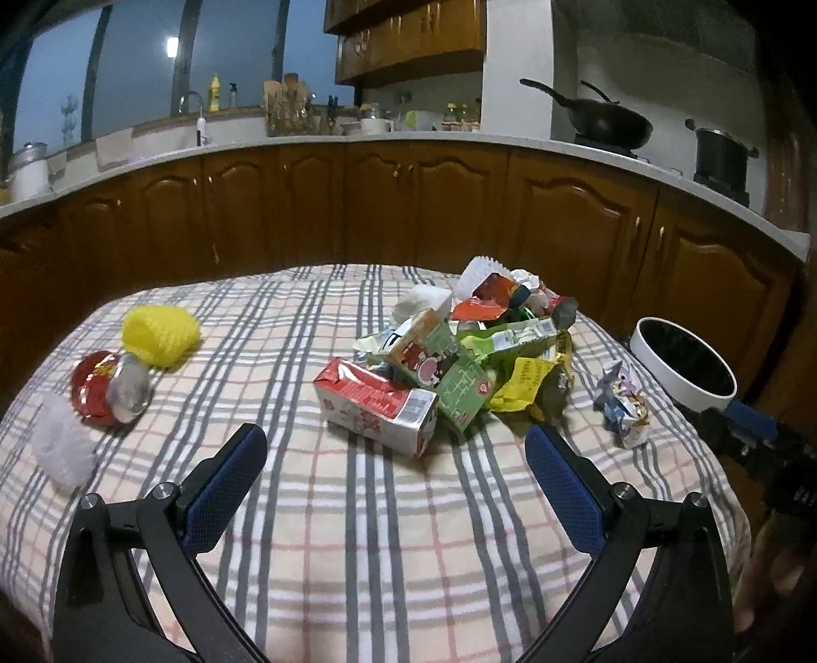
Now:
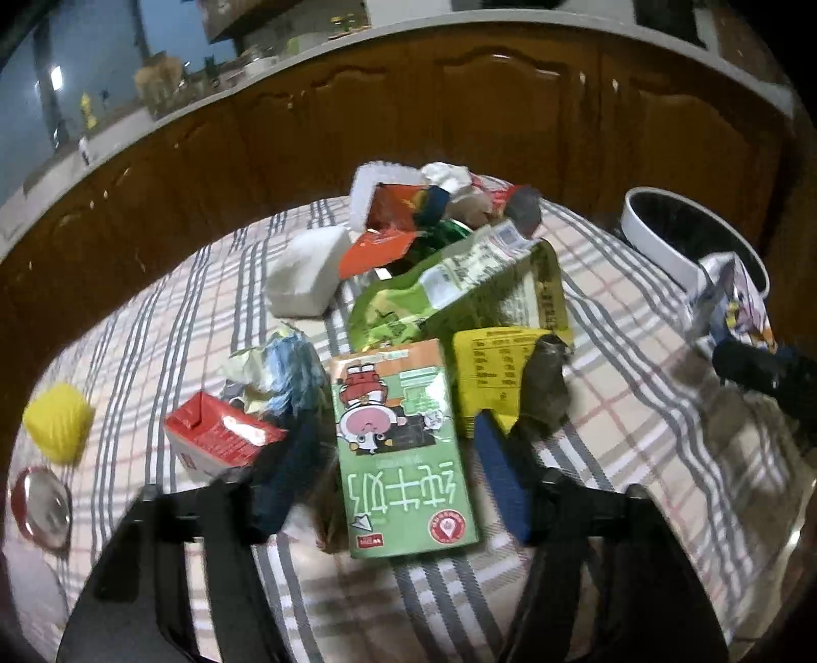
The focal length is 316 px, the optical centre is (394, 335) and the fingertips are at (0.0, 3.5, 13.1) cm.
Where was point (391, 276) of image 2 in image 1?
[483, 327]
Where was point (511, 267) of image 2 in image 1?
[544, 340]
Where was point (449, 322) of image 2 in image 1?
[504, 361]
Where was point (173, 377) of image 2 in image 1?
[301, 342]
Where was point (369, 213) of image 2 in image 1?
[478, 288]
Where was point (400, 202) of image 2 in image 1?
[504, 288]
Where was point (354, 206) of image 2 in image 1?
[462, 280]
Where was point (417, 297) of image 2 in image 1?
[488, 344]
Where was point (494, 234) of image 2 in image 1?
[539, 324]
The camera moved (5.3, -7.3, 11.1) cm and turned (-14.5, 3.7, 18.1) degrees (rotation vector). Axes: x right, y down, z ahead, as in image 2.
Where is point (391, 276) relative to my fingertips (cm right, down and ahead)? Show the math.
Match in image 1: (483, 327)
Lens distortion: small
With the camera's turn undone = (483, 327) rotated by (14.5, -3.7, -18.1) degrees = (445, 221)
Shift in y = 221 - 276 = -55 px
Pixels from centre = 221 - 335 = -114 px
Depth = (focal length × move down - pixels from centre × move ahead) / shift = (316 × (-7.3) - (-114) × 11.1) / (-55) = (-2306.8 - (-1265.4)) / (-55) = -1041.4 / (-55) = 18.9 cm
Right of the camera = (x - centre x) × depth / focal length = (391 - 394) × 18.9 / 316 = -0.2 cm
Down from the camera = (y - centre y) × depth / focal length = (276 - 335) × 18.9 / 316 = -3.5 cm
From the fingertips = (right, down, depth) - fingertips = (-0.2, -3.5, 18.9) - (0.0, 3.5, 13.1) = (-0.2, -7.0, 5.8) cm
Is that point where the fingertips would close? no
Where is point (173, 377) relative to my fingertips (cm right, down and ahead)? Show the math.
Match in image 1: (301, 342)
Lens distortion: too large to triangulate
Estimated depth ≈ 21.1 cm
Right of the camera ≈ -18.1 cm
Down from the camera ≈ 3.4 cm
From the fingertips = (right, down, depth) - fingertips = (-18.1, 3.4, 21.1) - (0.0, 3.5, 13.1) = (-18.1, -0.1, 8.0) cm
Is that point where the fingertips would close? no
